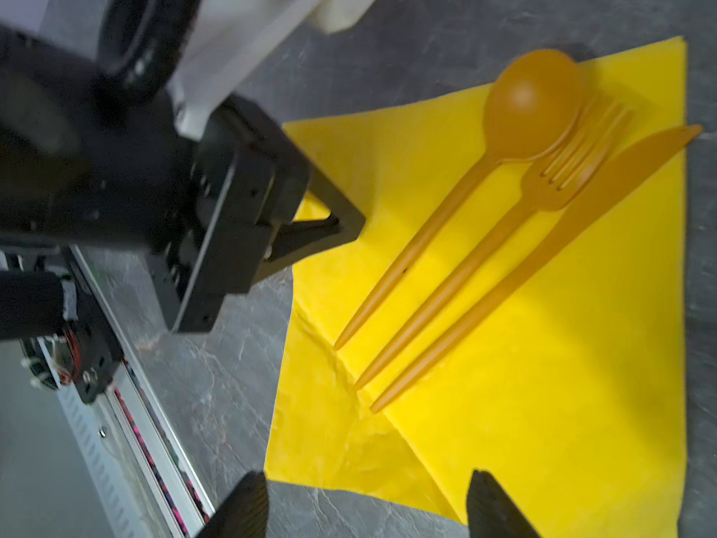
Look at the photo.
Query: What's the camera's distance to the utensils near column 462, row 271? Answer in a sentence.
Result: The utensils near column 462, row 271 sits 7.4 inches from the camera.
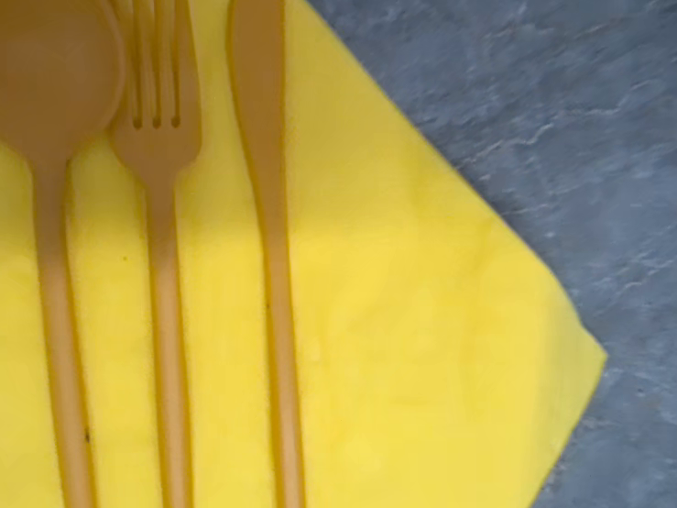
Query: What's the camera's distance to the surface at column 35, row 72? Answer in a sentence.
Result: The surface at column 35, row 72 sits 5.4 inches from the camera.
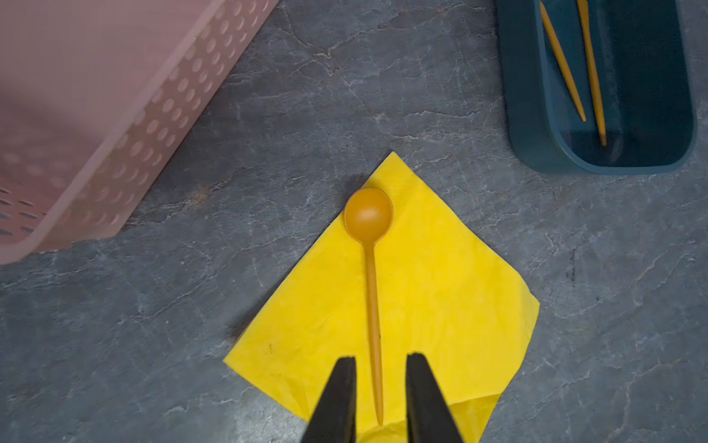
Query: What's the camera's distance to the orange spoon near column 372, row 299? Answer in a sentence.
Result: The orange spoon near column 372, row 299 sits 10.2 inches from the camera.
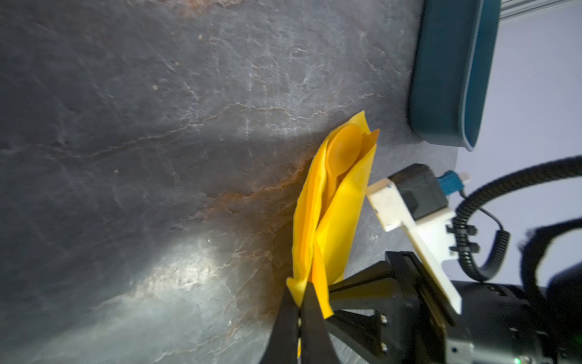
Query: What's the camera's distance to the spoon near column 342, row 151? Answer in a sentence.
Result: The spoon near column 342, row 151 sits 6.9 inches from the camera.
